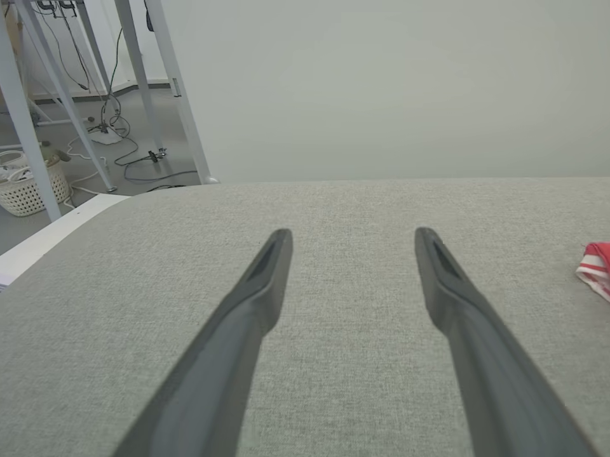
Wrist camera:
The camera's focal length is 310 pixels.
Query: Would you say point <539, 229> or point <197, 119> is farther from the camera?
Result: Point <197, 119>.
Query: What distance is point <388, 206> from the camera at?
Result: 34.0 centimetres.
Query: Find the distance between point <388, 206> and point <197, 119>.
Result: 48.8 centimetres.
